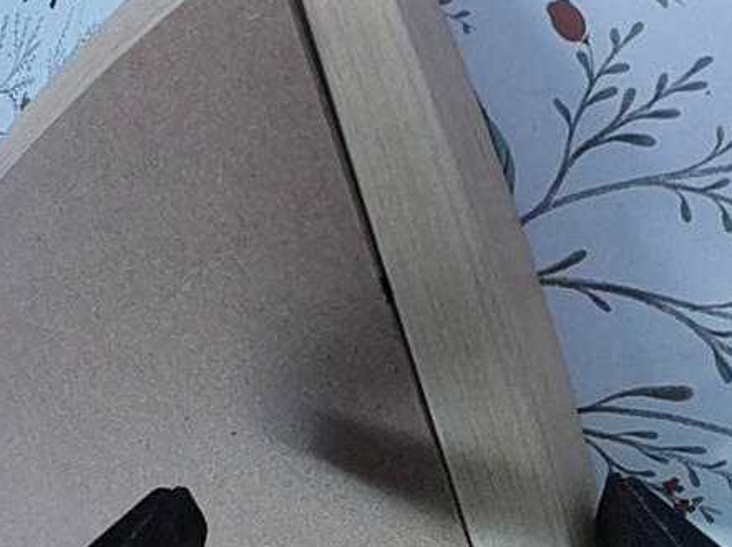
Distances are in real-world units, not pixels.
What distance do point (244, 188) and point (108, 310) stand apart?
0.195 ft

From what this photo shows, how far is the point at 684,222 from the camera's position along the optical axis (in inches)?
3.58

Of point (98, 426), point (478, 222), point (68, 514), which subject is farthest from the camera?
point (68, 514)

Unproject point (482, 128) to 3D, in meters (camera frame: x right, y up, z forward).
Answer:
(0.022, 0.028, 0.104)

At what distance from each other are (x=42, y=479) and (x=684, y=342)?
21.4cm

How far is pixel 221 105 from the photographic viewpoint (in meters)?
0.109

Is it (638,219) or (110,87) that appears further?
(110,87)

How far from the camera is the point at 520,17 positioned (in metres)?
0.102

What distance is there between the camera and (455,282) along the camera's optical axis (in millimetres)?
91

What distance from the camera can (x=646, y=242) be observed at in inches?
3.75

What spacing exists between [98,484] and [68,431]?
0.020 m

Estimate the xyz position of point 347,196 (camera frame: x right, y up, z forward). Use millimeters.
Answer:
(-3, 13, 98)

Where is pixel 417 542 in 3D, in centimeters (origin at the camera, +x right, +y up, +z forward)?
(1.0, -5.2, 10.1)

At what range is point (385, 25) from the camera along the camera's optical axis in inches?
3.55

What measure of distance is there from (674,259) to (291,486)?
9.0 centimetres

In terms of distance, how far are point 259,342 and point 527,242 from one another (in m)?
0.057

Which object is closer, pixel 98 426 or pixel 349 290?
pixel 349 290

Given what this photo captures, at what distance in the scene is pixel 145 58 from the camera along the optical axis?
0.392 feet

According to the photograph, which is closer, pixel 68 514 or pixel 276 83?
pixel 276 83

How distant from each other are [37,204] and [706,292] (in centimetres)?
17.7

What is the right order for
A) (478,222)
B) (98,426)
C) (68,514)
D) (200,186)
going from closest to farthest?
(478,222)
(200,186)
(98,426)
(68,514)

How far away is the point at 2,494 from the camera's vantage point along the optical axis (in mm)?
214

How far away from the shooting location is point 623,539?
8.3 cm
